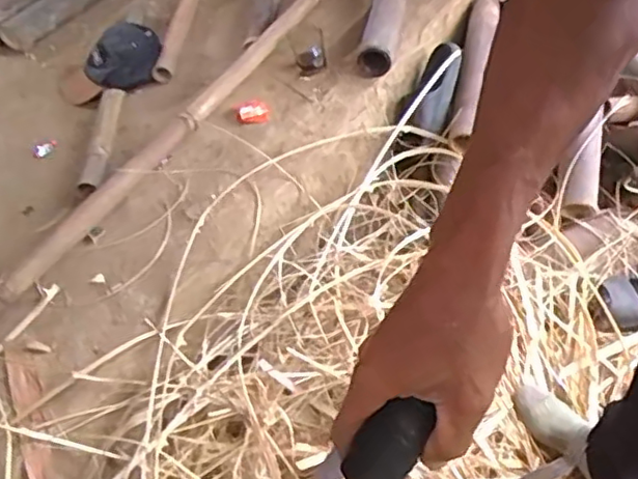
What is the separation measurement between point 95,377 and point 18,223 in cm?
40.2

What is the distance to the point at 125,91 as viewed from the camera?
1.345m

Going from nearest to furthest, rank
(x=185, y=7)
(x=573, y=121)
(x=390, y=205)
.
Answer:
(x=573, y=121)
(x=390, y=205)
(x=185, y=7)

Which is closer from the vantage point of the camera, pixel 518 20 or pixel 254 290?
pixel 518 20

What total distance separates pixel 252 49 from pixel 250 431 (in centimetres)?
78.3

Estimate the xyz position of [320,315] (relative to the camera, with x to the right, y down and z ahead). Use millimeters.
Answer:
(3, 132, 1103)

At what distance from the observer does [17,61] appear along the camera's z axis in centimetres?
147.7

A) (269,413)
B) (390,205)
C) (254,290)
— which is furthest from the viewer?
(390,205)

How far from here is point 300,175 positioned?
1.193m

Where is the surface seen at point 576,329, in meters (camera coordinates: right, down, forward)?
(0.469, 0.164, 1.123)

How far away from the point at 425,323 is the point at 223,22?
1351mm

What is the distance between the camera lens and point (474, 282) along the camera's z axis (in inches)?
13.28

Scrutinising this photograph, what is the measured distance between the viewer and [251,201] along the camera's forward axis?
1147mm

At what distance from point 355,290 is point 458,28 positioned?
0.752m

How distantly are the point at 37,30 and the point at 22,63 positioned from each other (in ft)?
0.338

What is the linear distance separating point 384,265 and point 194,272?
1.075 ft

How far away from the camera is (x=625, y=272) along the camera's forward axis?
4.015ft

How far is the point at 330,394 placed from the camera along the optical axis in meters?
1.011

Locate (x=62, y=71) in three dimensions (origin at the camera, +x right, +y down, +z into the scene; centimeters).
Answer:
(-56.9, -37.7, 145.3)

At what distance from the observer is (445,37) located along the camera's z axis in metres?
1.464

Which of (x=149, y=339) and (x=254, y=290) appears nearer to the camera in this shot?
(x=149, y=339)

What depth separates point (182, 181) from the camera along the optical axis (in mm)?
1190

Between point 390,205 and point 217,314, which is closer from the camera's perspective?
point 217,314
